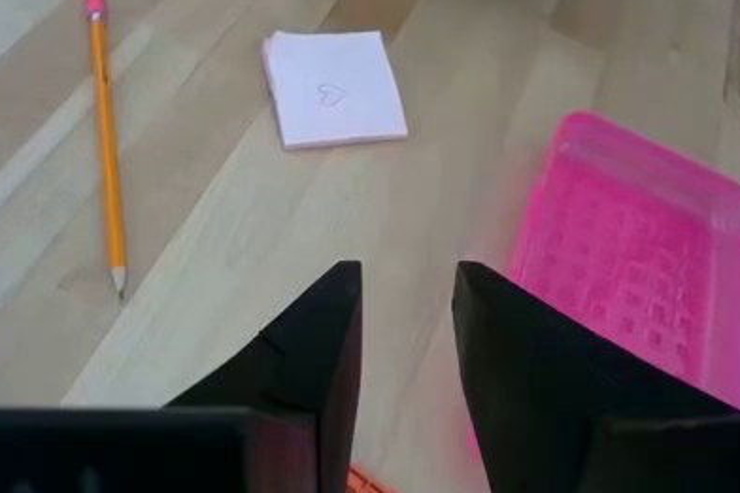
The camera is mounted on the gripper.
<question>Does the pink notepad appear on the left or right relative to the tool tip?</question>
<answer>Left</answer>
<question>Horizontal and vertical move so the jaws point at the pencil?</question>
<answer>16.6 centimeters to the left, 3.6 centimeters up</answer>
<question>Moving forward 38 centimeters along where it's aimed, does the hand stay short of the pink notepad? (Y/N)</question>
<answer>N</answer>
<question>fingertips to the pencil, forward component along the gripper's pointing direction only?</question>
<answer>About 28.8 centimeters</answer>
